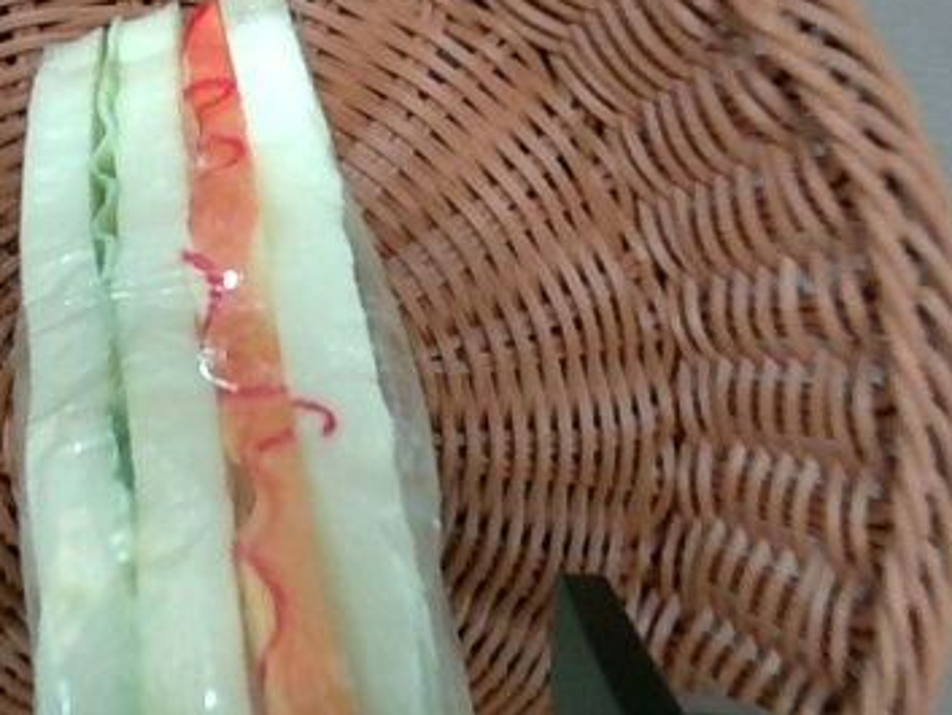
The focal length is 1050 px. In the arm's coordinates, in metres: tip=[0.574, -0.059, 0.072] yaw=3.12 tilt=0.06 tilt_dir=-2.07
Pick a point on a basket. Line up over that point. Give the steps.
Basket: pixel (675, 273)
Where the gripper would land: (253, 592)
Offset right in the image ≈ 0.085 m
Offset up in the image ≈ 0.042 m
Image right, in the arm's axes = (cos(yaw), sin(yaw)) = (cos(3.12), sin(3.12)) = (-1.000, 0.022)
Image up, in the arm's axes = (-sin(yaw), cos(yaw)) = (-0.022, -1.000)
Move = offset right × image right + offset up × image up = 0.085 × (-1.000, 0.022) + 0.042 × (-0.022, -1.000) = (-0.086, -0.040) m
New position = tip + move = (0.574, -0.059) + (-0.086, -0.040) = (0.488, -0.099) m
Length of the move = √((-0.086)² + (-0.040)²) = 0.095 m
Already lined up (within 0.02 m)? 0.095 ≥ 0.02, so no
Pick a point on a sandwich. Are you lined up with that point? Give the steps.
Sandwich: pixel (230, 487)
Where the gripper would land: (253, 592)
Offset right in the image ≈ -0.001 m
Offset up in the image ≈ 0.028 m
Image right, in the arm's axes = (cos(yaw), sin(yaw)) = (cos(3.12), sin(3.12)) = (-1.000, 0.022)
Image up, in the arm's axes = (-sin(yaw), cos(yaw)) = (-0.022, -1.000)
Move = offset right × image right + offset up × image up = -0.001 × (-1.000, 0.022) + 0.028 × (-0.022, -1.000) = (0.000, -0.028) m
New position = tip + move = (0.574, -0.059) + (0.000, -0.028) = (0.574, -0.087) m
Length of the move = √(0.000² + (-0.028)²) = 0.028 m
Lined up (within 0.02 m)? 0.028 ≥ 0.02, so no
